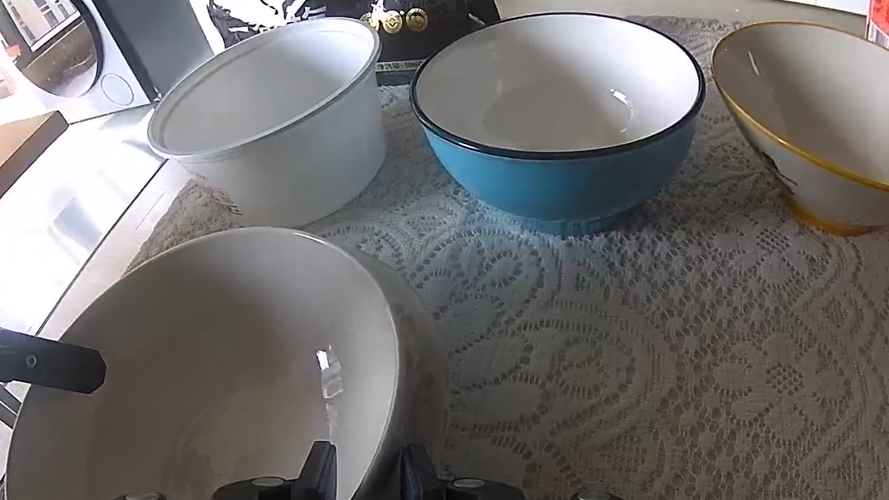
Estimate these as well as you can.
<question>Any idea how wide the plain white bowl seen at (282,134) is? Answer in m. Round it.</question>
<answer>0.11 metres</answer>
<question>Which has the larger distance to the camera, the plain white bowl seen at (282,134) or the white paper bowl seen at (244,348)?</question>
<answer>the plain white bowl</answer>
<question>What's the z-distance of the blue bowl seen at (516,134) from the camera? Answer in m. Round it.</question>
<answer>0.29 metres</answer>
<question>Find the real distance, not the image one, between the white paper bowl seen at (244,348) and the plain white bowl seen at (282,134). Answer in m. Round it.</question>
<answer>0.12 metres</answer>
